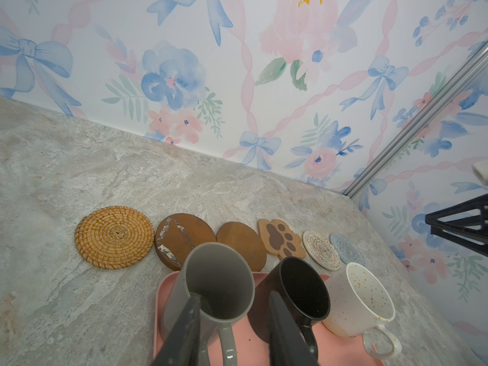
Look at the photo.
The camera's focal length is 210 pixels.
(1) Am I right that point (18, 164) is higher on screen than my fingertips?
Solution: Yes.
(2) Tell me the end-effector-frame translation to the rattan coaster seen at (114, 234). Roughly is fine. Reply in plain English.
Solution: The gripper should go 17 centimetres left, 11 centimetres down and 19 centimetres forward.
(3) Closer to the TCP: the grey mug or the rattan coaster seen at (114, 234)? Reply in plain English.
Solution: It would be the grey mug.
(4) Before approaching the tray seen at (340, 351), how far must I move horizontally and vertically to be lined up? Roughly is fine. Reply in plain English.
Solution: It needs 19 centimetres right and 30 centimetres down.
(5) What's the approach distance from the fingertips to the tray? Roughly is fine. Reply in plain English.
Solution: 13 centimetres ahead.
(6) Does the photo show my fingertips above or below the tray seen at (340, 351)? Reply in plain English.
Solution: In the photo, the fingertips are above the tray seen at (340, 351).
